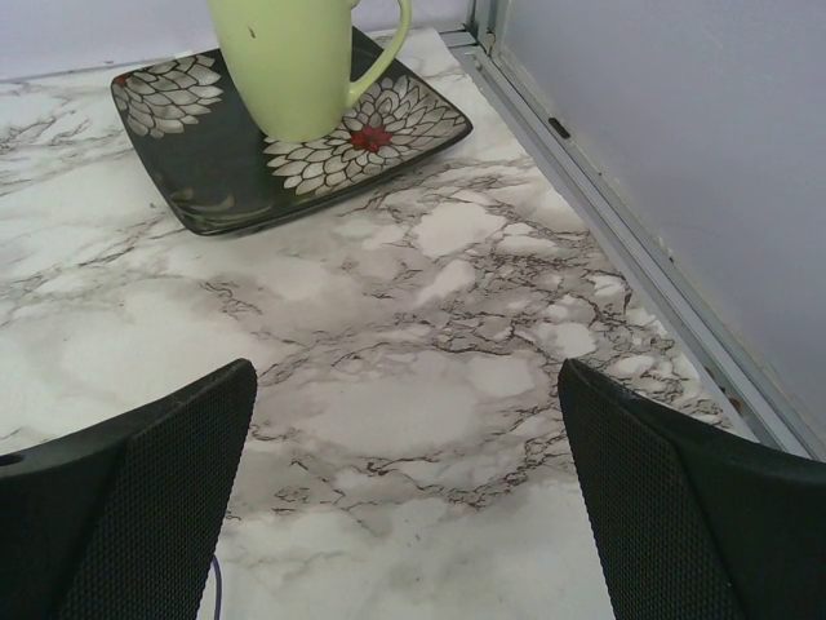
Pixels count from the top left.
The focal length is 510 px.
Query: How far ahead along the tool axis is the pale green cup from the TCP, in m? Round it. Digits only.
Result: 0.21
Query: Which way should I jog the tool to line it up with the pale green cup, left or right?
Result: left
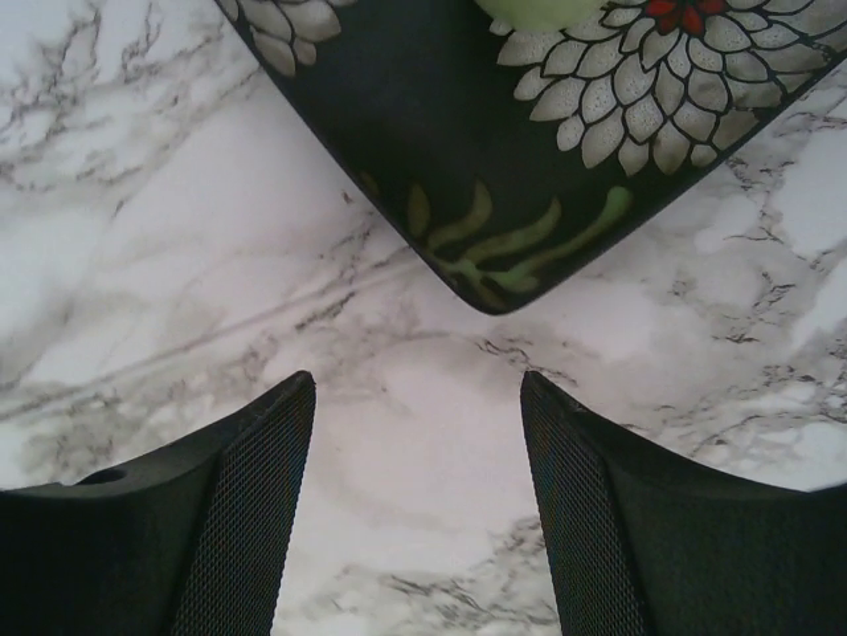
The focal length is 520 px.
Query: How far ahead along the tool axis is the dark flower-patterned tray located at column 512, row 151 from the TCP, in m? Round it. Digits only.
Result: 0.09
Query: Which way should I jog the tool to line it up with the dark flower-patterned tray, left or right?
Result: right
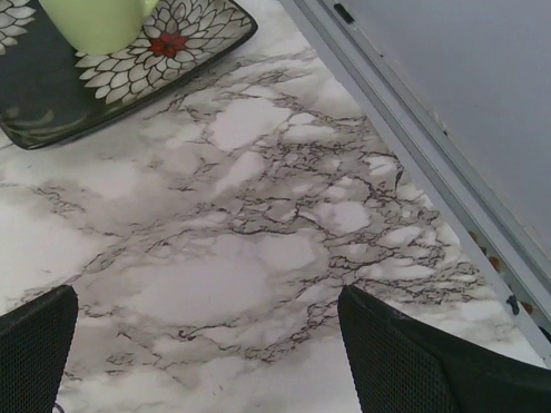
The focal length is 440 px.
Query: How far ahead along the tool axis is the dark flower-patterned tray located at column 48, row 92 from the TCP, in m? Round it. Digits only.
Result: 0.21
Query: Which way should I jog the tool to line it up with the mug, left or right?
Result: left
